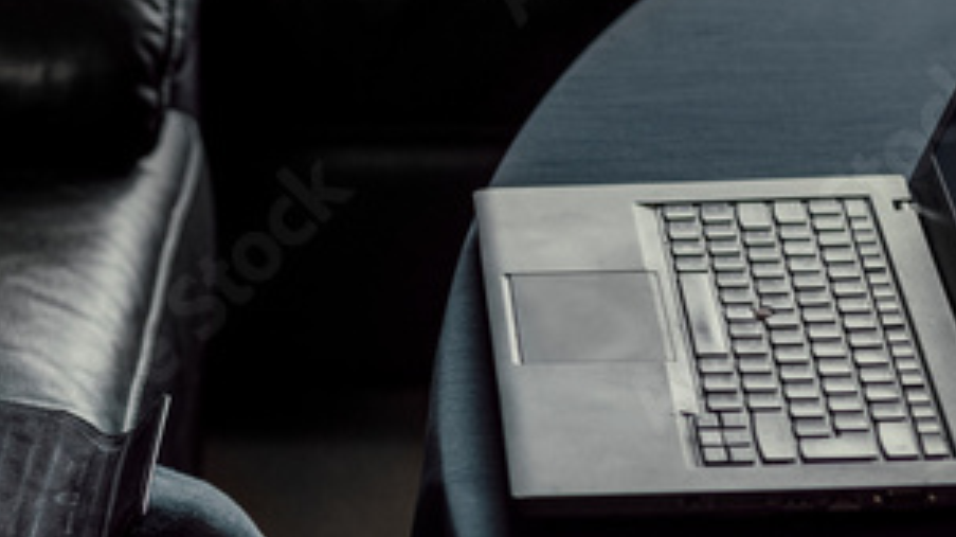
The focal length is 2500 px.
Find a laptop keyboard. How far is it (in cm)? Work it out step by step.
Location: (798, 335)
Edge pixels: (709, 204), (884, 459)
Size in the image = sqrt((884 - 709)**2 + (459 - 204)**2) = 309 px
Actual size ~ 14.4 cm
Depth = focal length * actual size / size in the image = 2500 * 14.4 / 309 = 116.5 cm
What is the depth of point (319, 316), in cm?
189.2
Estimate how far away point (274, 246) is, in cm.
187.6
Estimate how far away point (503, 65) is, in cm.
178.6
